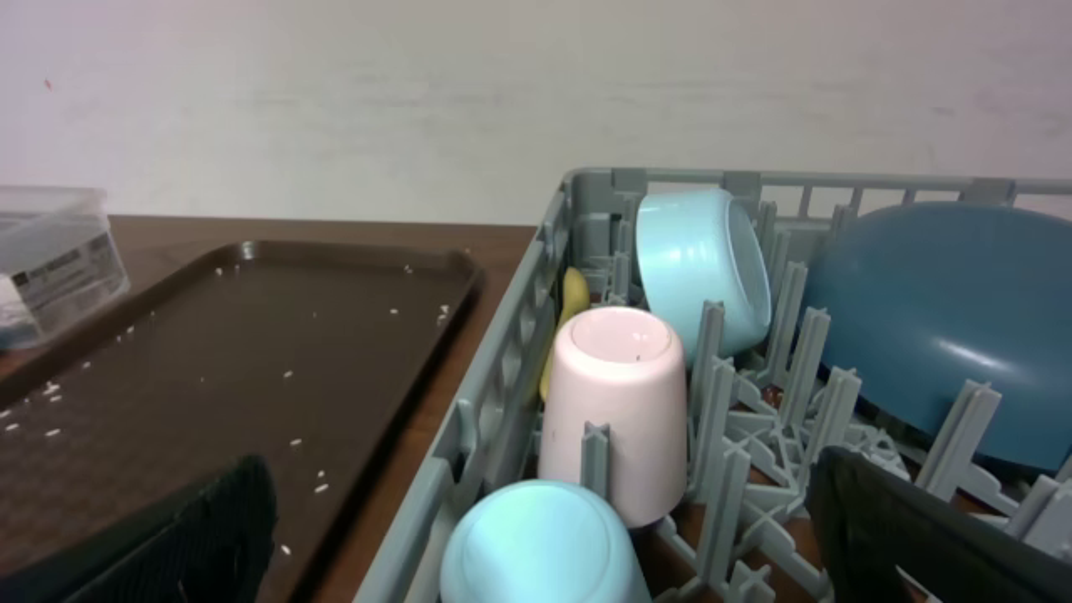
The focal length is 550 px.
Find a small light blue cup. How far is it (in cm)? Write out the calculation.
Position in the image: (538, 546)
Edges: (449, 541), (630, 541)
Size in pixels = 630 - 449 = 181 px
Real size ≈ 5.3 cm
Distance from the camera = focal length * real size / size in pixels = 550 * 5.3 / 181 = 16.1 cm
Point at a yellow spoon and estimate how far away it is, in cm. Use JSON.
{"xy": [575, 285], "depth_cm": 42.0}
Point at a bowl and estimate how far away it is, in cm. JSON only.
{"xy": [940, 283], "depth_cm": 28.9}
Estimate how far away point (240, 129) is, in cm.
63.2
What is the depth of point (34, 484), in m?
0.317
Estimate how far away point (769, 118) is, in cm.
53.4
